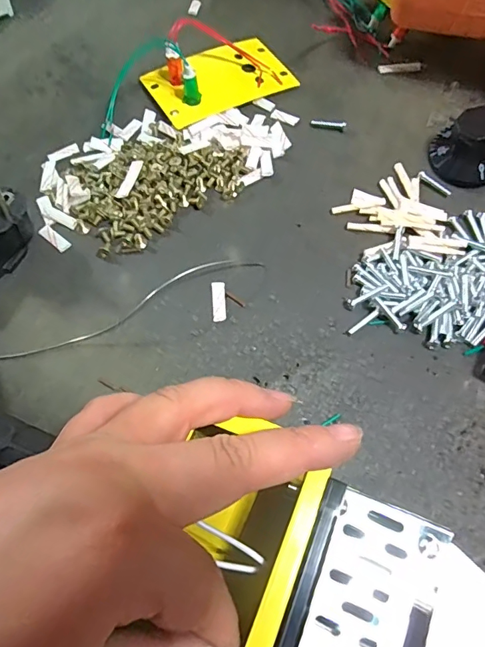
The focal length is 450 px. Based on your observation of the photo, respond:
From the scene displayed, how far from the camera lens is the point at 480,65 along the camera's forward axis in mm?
319

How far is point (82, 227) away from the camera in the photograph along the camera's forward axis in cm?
26.6

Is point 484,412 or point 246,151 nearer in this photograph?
point 484,412

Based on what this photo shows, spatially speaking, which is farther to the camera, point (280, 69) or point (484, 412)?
point (280, 69)

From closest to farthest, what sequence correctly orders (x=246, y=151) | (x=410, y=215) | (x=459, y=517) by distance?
1. (x=459, y=517)
2. (x=410, y=215)
3. (x=246, y=151)

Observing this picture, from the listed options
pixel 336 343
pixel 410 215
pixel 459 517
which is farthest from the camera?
pixel 410 215

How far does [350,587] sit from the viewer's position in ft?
0.543

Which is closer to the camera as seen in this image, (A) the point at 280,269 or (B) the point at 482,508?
(B) the point at 482,508

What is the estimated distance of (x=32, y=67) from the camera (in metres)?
0.331

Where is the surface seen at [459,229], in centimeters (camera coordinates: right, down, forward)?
(12.3, -5.3, 25.8)

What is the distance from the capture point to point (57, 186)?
10.78 inches

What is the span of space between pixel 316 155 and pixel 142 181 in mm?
110

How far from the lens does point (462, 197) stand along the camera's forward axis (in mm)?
270

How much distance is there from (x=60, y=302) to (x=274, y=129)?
17.4cm

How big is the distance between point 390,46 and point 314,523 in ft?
1.067

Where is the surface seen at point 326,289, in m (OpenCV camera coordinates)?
(0.046, -0.019, 0.248)

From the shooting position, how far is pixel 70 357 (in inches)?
9.20

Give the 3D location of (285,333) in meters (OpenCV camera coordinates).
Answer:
(0.022, 0.005, 0.237)

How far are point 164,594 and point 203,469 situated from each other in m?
0.035

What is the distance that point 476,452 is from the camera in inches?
7.97

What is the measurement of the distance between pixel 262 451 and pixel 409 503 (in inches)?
3.53

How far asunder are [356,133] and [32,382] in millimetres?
245

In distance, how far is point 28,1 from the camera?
0.371 m
